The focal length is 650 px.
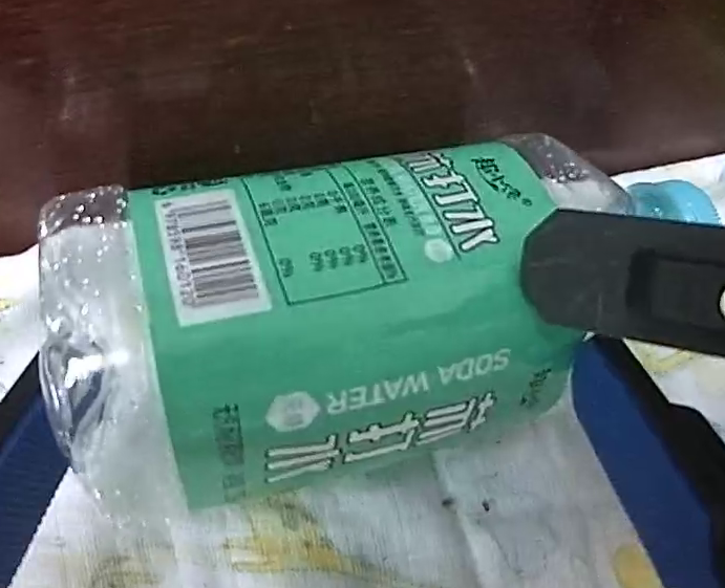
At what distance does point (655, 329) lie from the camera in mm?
81

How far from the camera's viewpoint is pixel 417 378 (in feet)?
0.320

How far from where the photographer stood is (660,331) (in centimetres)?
8.0

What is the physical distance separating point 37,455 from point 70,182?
5.2cm

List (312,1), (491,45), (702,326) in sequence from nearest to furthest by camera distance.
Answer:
(702,326) < (312,1) < (491,45)

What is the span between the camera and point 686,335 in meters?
0.077

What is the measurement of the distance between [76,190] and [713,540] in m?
0.119

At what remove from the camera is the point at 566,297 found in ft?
0.299

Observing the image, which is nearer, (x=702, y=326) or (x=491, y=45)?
(x=702, y=326)

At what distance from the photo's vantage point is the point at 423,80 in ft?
0.387

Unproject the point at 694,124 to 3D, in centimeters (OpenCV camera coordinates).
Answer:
(9.7, -4.5, 16.6)

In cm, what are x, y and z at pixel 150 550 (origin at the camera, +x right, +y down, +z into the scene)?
(-4.4, 5.7, 12.6)

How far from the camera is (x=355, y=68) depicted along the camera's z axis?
0.110 metres

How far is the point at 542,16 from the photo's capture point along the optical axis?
0.113m

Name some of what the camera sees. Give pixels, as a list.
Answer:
- clear soda water bottle [300, 308]

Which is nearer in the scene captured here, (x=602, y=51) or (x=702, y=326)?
(x=702, y=326)

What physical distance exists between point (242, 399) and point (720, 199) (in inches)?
6.86
